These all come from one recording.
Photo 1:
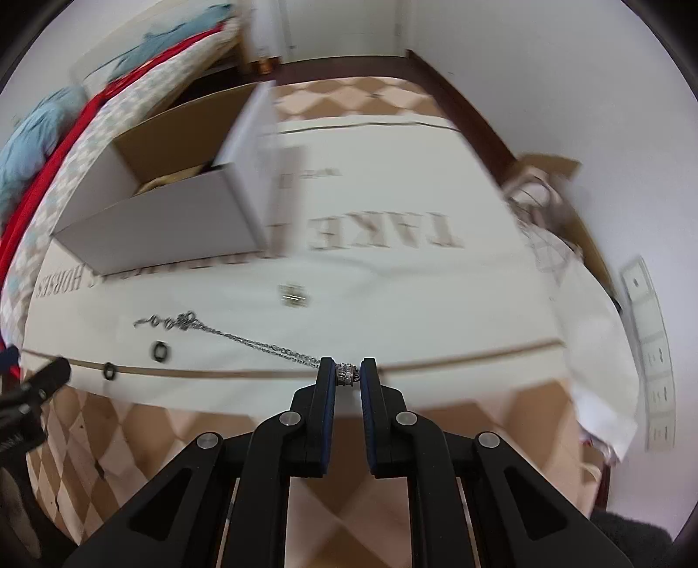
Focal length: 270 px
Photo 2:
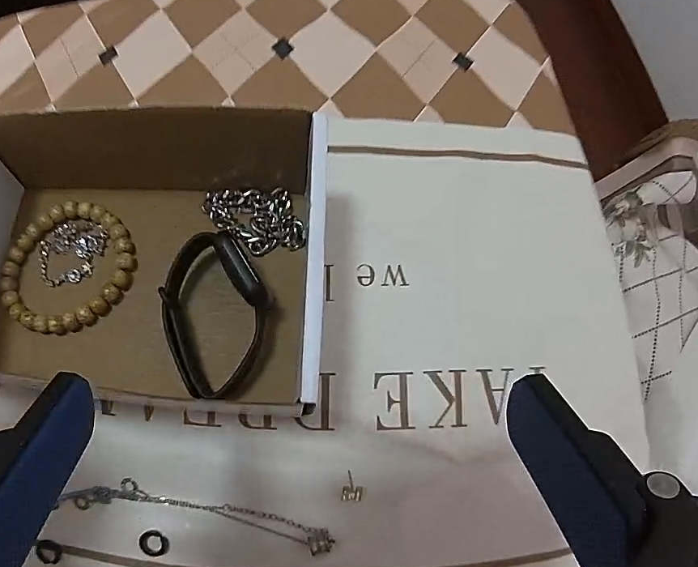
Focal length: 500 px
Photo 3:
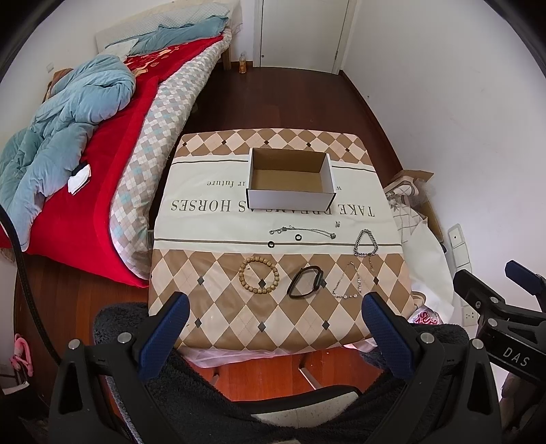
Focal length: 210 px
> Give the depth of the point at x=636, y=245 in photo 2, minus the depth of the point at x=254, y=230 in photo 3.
114 mm
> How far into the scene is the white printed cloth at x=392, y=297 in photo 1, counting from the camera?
151 mm
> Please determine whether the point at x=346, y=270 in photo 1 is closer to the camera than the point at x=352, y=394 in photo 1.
Nope
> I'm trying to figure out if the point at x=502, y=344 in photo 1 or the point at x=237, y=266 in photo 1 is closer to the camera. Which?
The point at x=502, y=344 in photo 1
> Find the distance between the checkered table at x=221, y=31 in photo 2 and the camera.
294 mm
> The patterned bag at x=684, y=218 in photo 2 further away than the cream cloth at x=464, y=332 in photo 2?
Yep
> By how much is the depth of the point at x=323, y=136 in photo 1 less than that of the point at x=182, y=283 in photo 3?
158 mm
